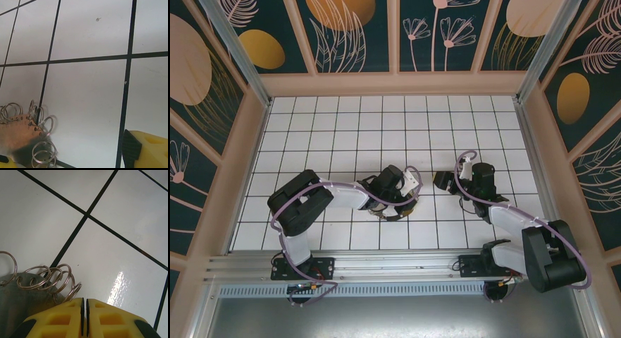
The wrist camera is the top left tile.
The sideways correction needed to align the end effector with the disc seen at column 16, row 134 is 0.05 meters left.
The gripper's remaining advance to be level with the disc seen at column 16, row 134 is 0.11 meters.
